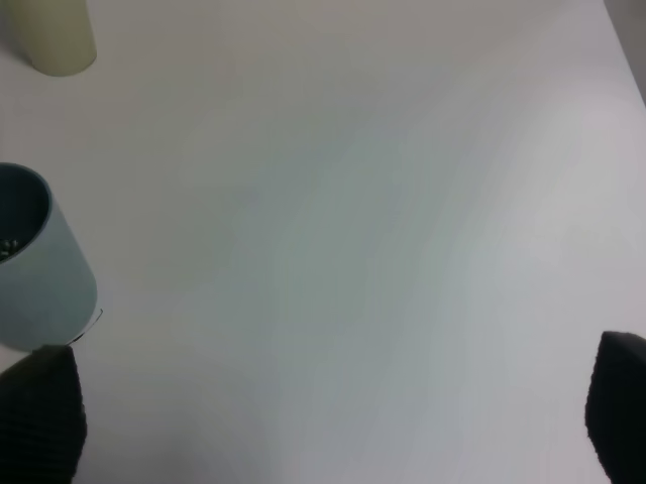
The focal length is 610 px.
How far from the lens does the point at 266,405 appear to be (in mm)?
307

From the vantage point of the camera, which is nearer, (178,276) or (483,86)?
(178,276)

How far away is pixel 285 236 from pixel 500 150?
173 mm

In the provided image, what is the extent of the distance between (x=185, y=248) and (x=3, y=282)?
0.128m

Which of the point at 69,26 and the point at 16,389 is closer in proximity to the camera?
the point at 16,389

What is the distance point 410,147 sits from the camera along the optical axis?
0.430 metres

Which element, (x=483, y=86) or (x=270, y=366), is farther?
(x=483, y=86)

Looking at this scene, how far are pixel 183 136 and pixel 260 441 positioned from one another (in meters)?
0.214

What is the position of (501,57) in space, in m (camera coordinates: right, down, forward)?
(0.143, -0.150, 0.503)

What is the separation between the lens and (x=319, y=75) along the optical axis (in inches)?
18.43

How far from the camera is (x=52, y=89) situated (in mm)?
429

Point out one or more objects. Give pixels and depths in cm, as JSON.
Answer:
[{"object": "cream cup", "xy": [54, 34], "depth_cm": 40.3}, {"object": "teal cup", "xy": [36, 267], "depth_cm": 25.0}]

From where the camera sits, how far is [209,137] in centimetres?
41.6

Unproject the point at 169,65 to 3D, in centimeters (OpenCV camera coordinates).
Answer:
(-11.5, -13.2, 45.7)

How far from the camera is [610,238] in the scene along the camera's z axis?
0.396 metres

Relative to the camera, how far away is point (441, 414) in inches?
12.33

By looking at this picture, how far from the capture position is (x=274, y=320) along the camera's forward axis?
0.336m

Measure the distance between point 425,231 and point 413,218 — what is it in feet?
0.040
